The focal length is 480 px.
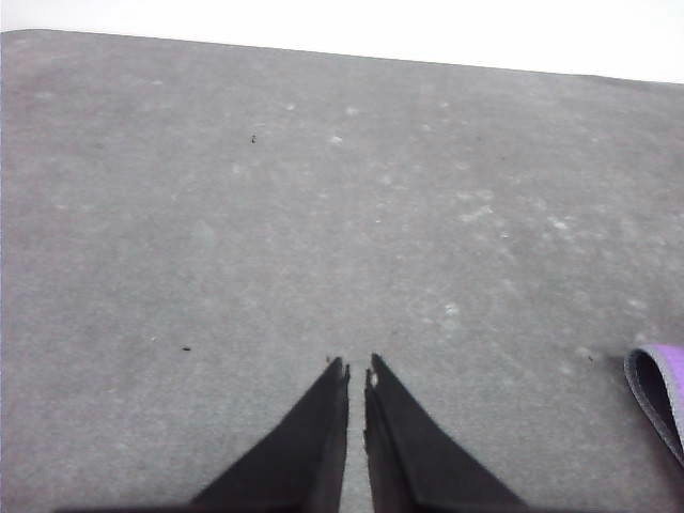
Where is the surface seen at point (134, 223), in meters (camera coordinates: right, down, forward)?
(-0.153, -0.022, 0.336)

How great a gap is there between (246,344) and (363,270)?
95 mm

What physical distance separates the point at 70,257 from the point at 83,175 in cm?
10.3

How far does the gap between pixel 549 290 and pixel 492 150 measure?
0.212 metres

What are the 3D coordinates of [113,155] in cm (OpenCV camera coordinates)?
(-20.1, -8.3, 40.5)

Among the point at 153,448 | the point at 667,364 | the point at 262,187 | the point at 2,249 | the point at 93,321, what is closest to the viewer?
the point at 153,448

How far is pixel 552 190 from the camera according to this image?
43.6 centimetres

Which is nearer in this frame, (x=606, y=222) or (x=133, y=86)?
(x=606, y=222)

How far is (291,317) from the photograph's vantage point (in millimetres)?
280

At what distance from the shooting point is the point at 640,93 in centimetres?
69.0

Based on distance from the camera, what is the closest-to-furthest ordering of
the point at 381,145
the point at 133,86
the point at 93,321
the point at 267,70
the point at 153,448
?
the point at 153,448, the point at 93,321, the point at 381,145, the point at 133,86, the point at 267,70

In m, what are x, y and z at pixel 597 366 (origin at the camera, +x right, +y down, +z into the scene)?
(0.136, 0.062, 0.275)

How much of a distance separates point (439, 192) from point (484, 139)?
135 millimetres

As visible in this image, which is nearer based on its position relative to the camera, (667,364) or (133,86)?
(667,364)

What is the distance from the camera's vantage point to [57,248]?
0.307 meters

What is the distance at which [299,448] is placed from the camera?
0.083m

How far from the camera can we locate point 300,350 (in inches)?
10.31

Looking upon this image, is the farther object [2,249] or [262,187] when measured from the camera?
[262,187]

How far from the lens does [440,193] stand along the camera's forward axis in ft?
1.349

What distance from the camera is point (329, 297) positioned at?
297 millimetres

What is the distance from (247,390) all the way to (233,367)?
0.66 inches

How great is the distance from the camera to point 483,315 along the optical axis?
298 millimetres

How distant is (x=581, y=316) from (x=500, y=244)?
0.081 m
